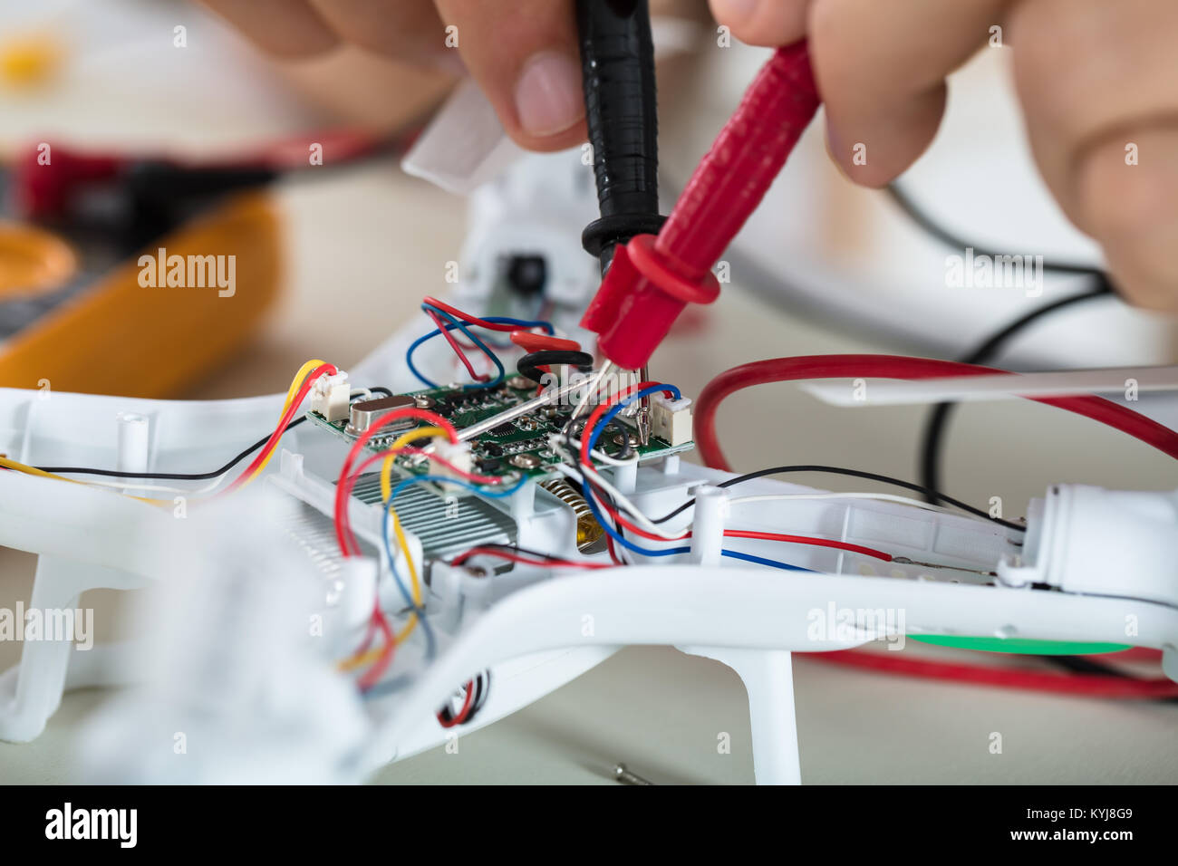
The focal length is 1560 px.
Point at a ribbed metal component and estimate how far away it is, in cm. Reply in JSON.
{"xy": [443, 517], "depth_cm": 31.6}
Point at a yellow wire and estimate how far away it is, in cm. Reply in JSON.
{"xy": [400, 542], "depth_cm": 29.0}
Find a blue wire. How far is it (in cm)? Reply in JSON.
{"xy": [628, 542], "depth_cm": 31.7}
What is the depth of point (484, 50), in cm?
34.9
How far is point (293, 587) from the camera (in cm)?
27.4
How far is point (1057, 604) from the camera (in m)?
0.296
